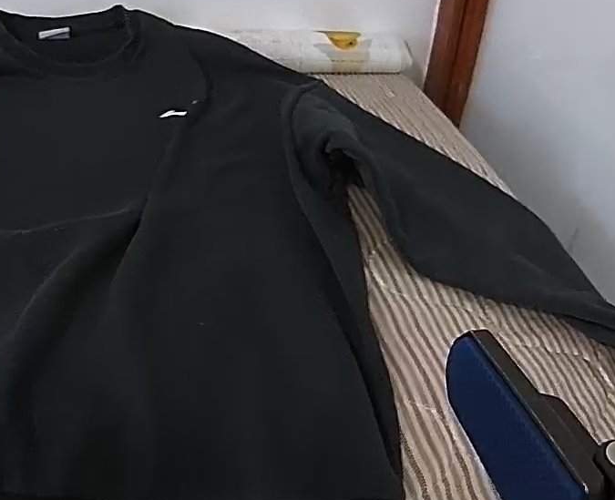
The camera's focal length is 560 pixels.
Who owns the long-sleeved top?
I can't tell from the photo who owns it.

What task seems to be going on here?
It looks like a garment is laid out flat to be folded or straightened by a gripper.

Please report the distance between the lens and point [136, 147]. Answer in mm. Digits only.
511

In this image, which is closer: point [577, 459] or point [539, 3]?
point [577, 459]

Range to the striped table at [516, 315]? Answer in mm. Digits only.
401

Point [409, 476] — depth? Answer in mm. Digits only.
293

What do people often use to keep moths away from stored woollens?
Cedar or mothballs

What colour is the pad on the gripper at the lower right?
The pad on the gripper is dark blue.

